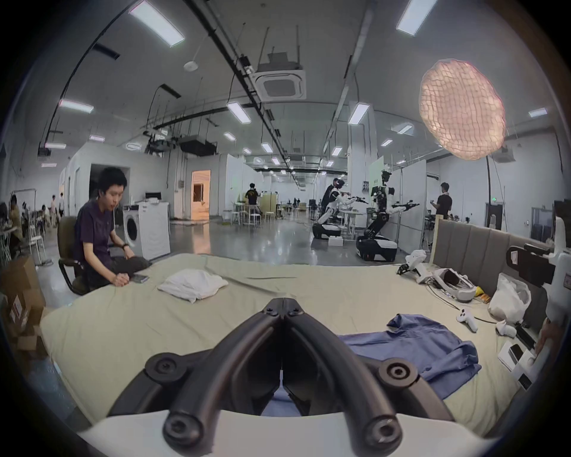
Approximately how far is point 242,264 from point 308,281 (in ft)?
1.415

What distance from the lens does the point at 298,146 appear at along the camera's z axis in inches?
294.33

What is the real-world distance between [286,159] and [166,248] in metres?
6.506

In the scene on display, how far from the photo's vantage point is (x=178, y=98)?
3.998 meters

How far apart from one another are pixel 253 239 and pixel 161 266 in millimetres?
2983

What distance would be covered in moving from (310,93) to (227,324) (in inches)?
252.97

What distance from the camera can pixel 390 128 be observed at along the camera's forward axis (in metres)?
5.305

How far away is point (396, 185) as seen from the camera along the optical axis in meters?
3.188

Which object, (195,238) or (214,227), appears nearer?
(195,238)

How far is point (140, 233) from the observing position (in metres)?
1.741

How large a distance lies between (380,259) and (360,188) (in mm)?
3821

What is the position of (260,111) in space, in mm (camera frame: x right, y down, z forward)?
(-739, -3380, 4037)

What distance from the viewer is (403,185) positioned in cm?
289.5

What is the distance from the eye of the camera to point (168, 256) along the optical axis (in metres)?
2.249

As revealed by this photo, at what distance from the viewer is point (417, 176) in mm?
2328

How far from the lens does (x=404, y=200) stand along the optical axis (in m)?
2.873

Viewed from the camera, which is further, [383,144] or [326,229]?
[383,144]

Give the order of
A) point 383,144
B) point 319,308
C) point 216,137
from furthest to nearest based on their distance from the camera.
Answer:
point 216,137, point 383,144, point 319,308

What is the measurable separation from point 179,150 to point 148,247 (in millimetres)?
6165

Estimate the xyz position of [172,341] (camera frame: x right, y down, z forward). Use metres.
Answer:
(-0.318, 0.315, 0.333)

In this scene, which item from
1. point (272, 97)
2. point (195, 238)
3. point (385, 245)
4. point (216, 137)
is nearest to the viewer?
point (385, 245)

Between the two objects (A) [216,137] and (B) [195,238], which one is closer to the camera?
(B) [195,238]

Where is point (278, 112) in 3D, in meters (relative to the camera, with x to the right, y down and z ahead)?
(-0.301, -4.757, 5.832)
